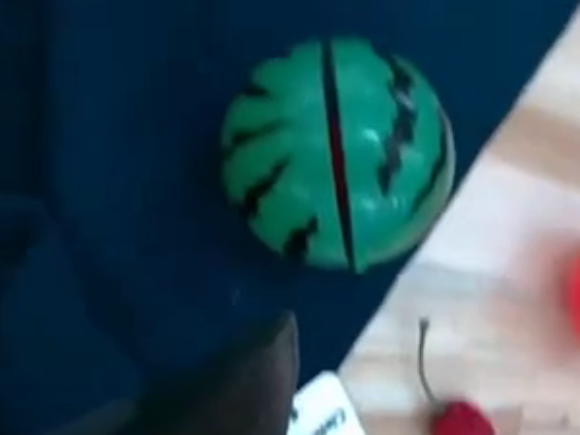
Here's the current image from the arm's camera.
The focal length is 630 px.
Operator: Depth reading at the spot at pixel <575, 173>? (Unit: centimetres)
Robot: 24.6 centimeters
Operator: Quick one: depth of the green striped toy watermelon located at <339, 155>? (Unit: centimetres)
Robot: 14.9 centimeters
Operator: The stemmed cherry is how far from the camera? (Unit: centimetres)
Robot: 20.7 centimeters
